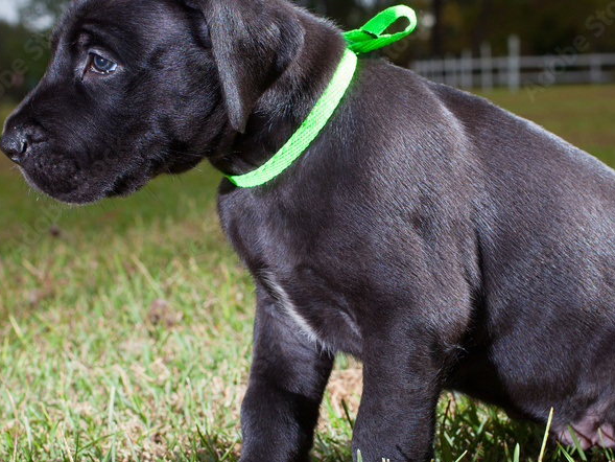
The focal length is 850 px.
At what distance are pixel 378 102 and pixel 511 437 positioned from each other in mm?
1074

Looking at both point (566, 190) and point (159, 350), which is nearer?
point (566, 190)

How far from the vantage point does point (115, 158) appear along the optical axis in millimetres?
2075

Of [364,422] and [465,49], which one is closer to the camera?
[364,422]

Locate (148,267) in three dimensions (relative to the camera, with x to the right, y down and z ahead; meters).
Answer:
(-0.77, 0.18, 4.11)

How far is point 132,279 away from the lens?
3937mm

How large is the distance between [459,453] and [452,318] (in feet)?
2.00

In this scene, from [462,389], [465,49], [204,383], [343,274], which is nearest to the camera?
[343,274]

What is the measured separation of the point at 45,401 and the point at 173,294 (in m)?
1.06

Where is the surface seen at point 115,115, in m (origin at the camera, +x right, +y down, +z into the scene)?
(-0.46, -0.28, 2.03)

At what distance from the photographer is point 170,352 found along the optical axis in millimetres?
3069

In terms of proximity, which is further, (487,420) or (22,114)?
(487,420)

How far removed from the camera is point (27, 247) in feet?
15.4

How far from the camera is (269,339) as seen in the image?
228cm

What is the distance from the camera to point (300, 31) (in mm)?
1949

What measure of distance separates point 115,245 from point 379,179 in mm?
3000

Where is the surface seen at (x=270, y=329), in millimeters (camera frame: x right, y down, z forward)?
(-99, 266, 2285)

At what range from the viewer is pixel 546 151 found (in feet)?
7.02

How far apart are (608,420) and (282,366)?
842mm

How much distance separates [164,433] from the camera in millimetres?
2421

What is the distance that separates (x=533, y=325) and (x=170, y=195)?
498 cm

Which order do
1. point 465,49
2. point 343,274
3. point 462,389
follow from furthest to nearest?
1. point 465,49
2. point 462,389
3. point 343,274

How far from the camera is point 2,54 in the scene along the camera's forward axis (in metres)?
31.7
